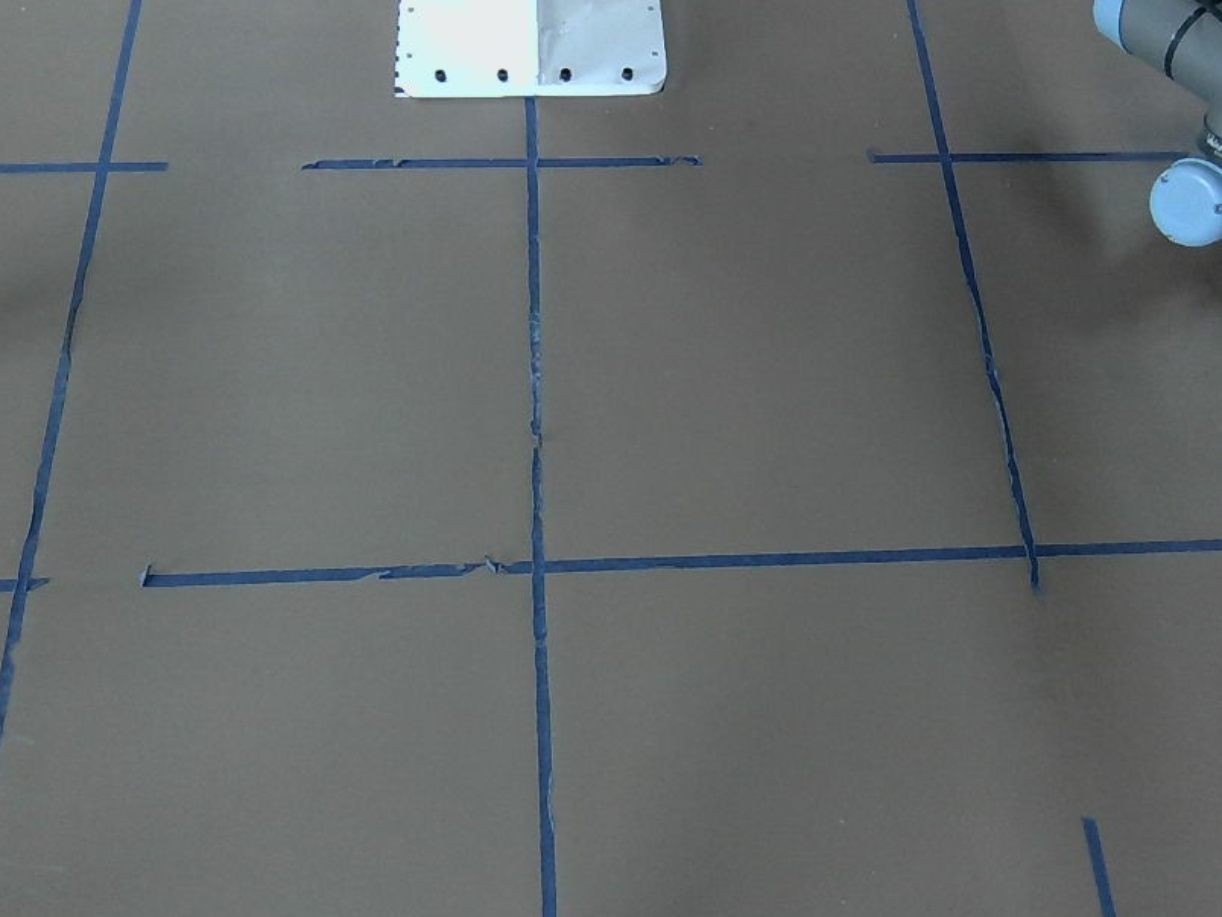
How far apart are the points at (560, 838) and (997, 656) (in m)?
0.365
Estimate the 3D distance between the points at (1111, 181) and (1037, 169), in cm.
7.3
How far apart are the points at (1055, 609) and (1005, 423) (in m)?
0.166
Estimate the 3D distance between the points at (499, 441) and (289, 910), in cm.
38.1
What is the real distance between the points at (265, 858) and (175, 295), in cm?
47.9
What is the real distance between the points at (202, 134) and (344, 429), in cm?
34.5
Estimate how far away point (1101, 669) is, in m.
0.819
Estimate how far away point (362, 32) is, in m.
1.057
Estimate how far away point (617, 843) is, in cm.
75.3
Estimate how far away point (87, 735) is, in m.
0.769
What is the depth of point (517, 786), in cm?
76.9
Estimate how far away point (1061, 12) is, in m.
1.113
